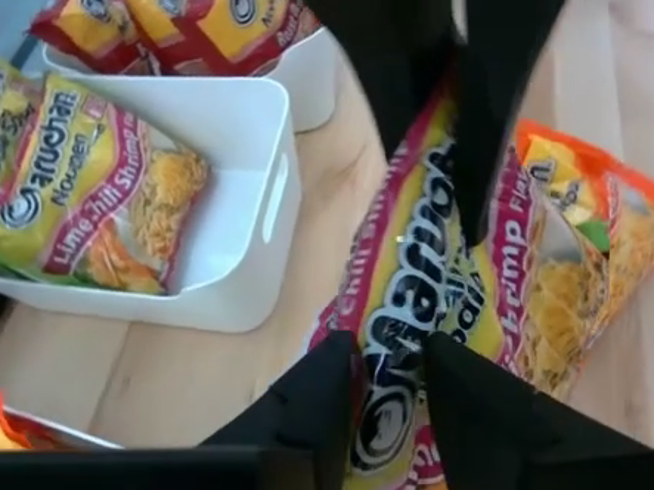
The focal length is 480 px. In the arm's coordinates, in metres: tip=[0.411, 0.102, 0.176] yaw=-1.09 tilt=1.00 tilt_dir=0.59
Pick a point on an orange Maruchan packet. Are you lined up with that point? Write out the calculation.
Orange Maruchan packet: at (83, 27)
Going straight down, the gripper lands at: (387, 353)
Gap right in the picture ≈ -0.189 m
Gap up in the picture ≈ 0.263 m
Picture right, in the arm's axes = (cos(yaw), sin(yaw)) = (cos(-1.09), sin(-1.09)) = (0.462, -0.887)
Picture up, in the arm's axes = (-sin(yaw), cos(yaw)) = (0.887, 0.462)
Move = gap right * picture right + gap up * picture up = -0.189 * (0.462, -0.887) + 0.263 * (0.887, 0.462) = (0.146, 0.289) m
Target = tip + move = (0.411, 0.102) + (0.146, 0.289) = (0.557, 0.391) m
Distance to move = sqrt(0.146^2 + 0.289^2) = 0.324 m
Lined up (within 0.02 m)? 0.324 >= 0.02, so no
